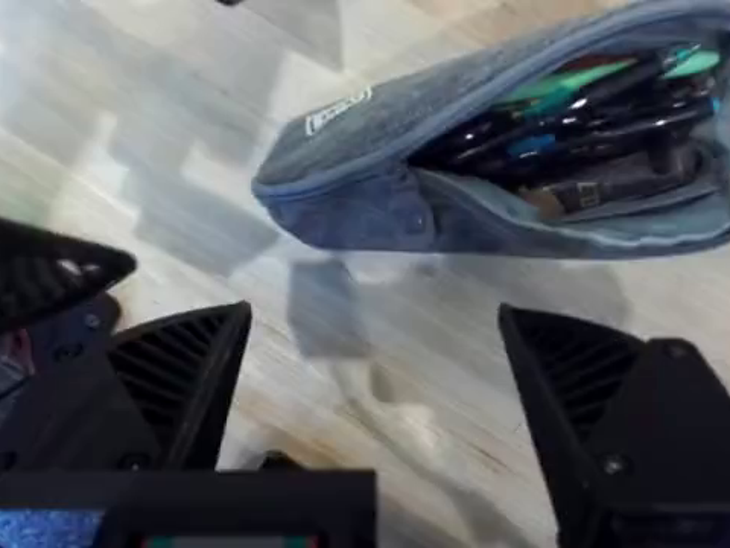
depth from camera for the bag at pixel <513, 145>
About 26.3 cm.

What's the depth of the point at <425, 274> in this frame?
About 32.4 cm.

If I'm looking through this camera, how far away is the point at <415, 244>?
About 29.2 cm.

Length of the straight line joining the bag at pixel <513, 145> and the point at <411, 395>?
About 16.0 cm.

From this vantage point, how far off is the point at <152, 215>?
About 34.4 cm.

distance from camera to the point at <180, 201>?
About 33.9 cm.

